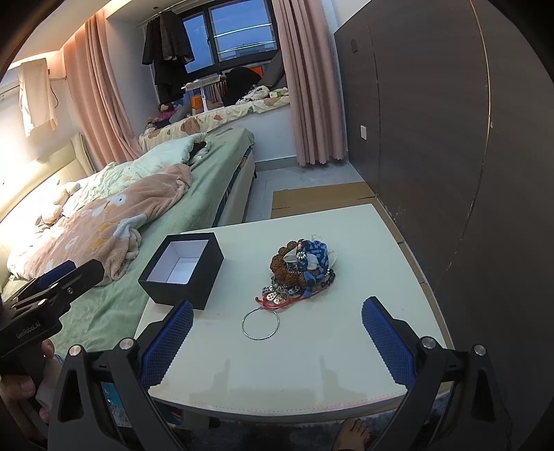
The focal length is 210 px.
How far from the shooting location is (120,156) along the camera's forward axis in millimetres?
1659

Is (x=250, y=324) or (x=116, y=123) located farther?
(x=116, y=123)

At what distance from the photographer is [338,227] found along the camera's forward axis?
1.297 ft

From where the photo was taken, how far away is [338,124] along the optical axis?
1.514m

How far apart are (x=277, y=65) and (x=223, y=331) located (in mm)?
2146

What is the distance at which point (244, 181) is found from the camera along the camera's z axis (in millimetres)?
1281

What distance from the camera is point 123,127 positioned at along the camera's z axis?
4.892 feet

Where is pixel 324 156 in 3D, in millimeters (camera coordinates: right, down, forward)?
(403, -680, 1670)

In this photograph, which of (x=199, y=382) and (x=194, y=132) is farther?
(x=194, y=132)

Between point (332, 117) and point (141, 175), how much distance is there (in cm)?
143.1

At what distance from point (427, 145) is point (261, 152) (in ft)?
4.834

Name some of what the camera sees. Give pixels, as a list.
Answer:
- silver ring (260, 323)

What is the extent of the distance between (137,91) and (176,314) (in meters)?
2.760

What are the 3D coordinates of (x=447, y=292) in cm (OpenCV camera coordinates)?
(62.1, 19.8, 57.0)

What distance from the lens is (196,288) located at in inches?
11.32

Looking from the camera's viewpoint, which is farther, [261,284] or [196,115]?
[196,115]

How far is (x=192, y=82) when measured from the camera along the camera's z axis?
146.9 centimetres

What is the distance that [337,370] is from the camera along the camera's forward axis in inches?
7.89
